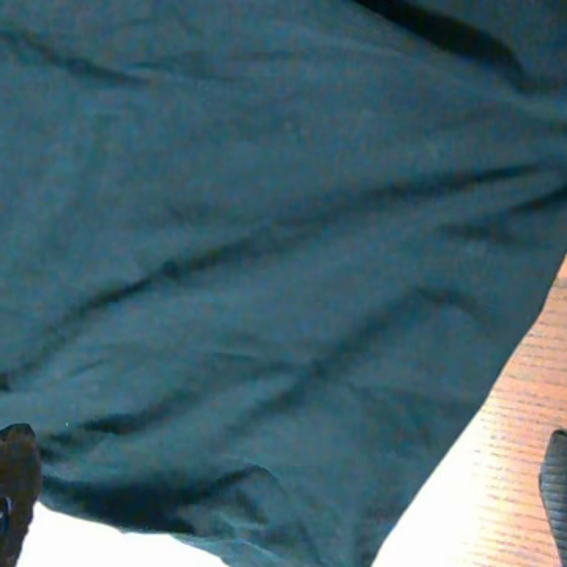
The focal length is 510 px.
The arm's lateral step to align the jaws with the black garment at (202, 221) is 4 cm left.
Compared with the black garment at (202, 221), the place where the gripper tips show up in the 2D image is lower.
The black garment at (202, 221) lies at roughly 22 cm from the camera.
